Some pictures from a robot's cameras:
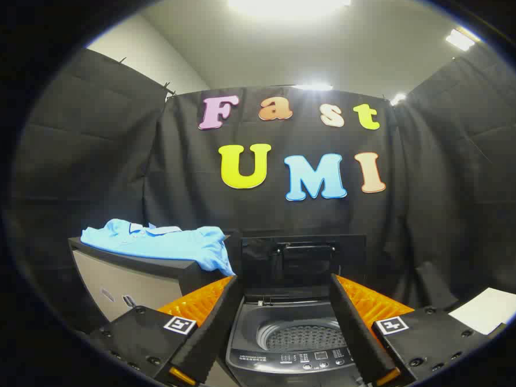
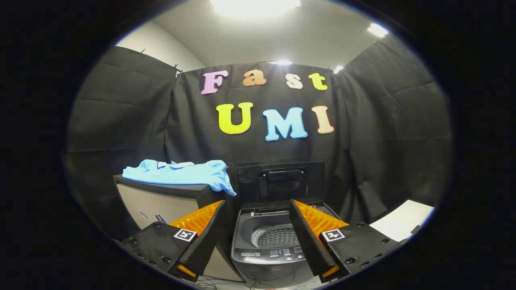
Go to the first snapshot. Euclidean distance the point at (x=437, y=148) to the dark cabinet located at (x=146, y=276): 138.8 cm
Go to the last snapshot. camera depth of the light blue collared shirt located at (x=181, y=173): 32.8 cm
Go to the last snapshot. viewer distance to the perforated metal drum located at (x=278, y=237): 40.7 cm
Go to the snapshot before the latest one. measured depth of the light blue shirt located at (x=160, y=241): 35.5 cm
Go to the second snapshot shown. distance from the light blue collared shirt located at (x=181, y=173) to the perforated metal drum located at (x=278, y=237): 44.3 cm
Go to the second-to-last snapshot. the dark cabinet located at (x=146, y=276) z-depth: 25.6 cm
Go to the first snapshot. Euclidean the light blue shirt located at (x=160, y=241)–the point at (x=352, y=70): 296.1 cm
